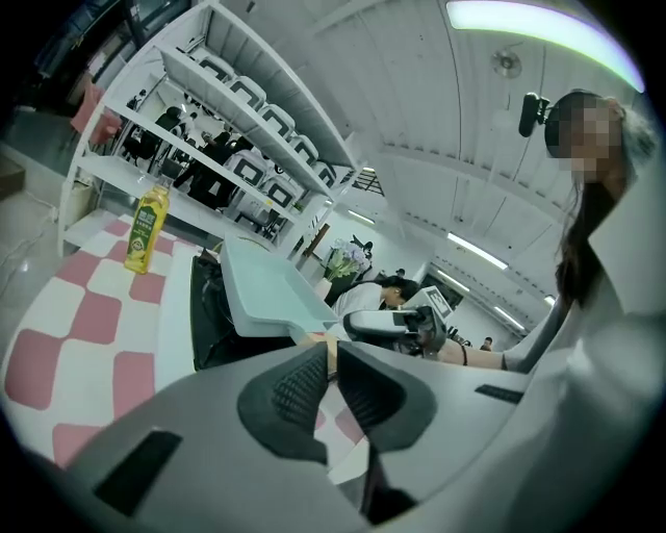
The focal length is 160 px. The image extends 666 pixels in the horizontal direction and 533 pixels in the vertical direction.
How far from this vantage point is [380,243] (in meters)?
4.53

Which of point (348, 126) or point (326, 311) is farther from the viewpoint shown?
point (348, 126)

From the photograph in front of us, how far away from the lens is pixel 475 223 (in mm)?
2130

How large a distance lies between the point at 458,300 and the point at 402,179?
4156 millimetres

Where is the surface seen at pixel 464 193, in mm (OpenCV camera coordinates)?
(1982, -1130, 1857)

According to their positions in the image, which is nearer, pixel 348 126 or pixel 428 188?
pixel 348 126

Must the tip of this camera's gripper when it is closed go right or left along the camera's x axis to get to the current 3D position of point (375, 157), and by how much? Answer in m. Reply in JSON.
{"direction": "right", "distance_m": 0.667}

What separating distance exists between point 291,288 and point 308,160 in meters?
1.45

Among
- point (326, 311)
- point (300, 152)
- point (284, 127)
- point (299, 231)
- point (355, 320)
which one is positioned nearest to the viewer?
point (355, 320)

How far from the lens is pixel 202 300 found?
0.17 metres

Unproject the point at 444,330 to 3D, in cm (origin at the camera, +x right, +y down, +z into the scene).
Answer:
(15.7, 9.0, 18.8)

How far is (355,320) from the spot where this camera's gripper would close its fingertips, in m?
0.05

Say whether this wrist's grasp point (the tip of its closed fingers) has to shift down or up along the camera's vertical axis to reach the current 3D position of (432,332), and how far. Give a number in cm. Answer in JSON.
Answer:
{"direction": "down", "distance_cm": 3.7}

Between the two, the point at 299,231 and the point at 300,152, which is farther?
the point at 299,231

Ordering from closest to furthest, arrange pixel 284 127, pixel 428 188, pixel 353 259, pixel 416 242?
pixel 353 259 → pixel 284 127 → pixel 428 188 → pixel 416 242

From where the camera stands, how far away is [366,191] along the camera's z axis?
14.814ft

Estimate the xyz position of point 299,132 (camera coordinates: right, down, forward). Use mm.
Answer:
(-378, -1461, 1380)

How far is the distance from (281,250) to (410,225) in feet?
10.77

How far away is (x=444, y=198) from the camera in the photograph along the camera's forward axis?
7.522 ft

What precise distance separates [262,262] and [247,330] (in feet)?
0.65

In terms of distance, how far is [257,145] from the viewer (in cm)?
121.4

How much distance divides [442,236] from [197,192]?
4.44 m

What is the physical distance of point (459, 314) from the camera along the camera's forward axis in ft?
13.28

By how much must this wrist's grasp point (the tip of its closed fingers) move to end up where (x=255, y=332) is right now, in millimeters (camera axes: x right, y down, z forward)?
(-86, 11, 30)

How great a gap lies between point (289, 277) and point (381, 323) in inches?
8.86

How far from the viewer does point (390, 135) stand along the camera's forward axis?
1874 mm

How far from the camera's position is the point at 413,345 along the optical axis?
0.20 meters
